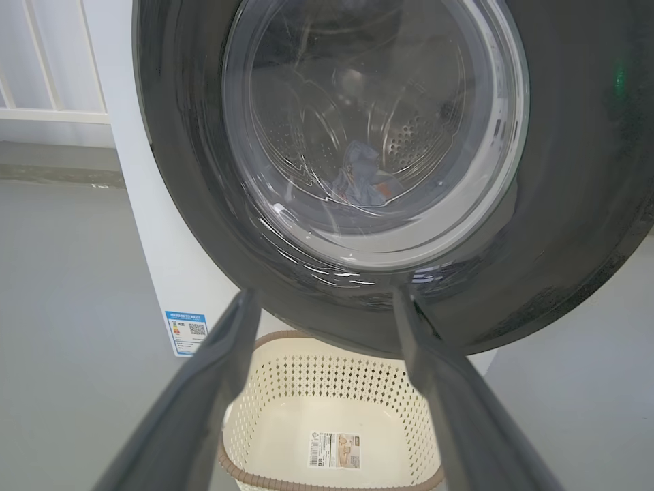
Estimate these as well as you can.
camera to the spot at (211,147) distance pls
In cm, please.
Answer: 37.1cm.
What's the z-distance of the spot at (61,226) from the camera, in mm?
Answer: 902mm.
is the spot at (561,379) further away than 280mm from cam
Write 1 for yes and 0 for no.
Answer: 1
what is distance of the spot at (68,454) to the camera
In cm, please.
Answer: 46.7cm.
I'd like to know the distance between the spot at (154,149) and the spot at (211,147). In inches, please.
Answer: 2.3in.
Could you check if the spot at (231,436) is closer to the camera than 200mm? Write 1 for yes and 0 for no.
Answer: 0
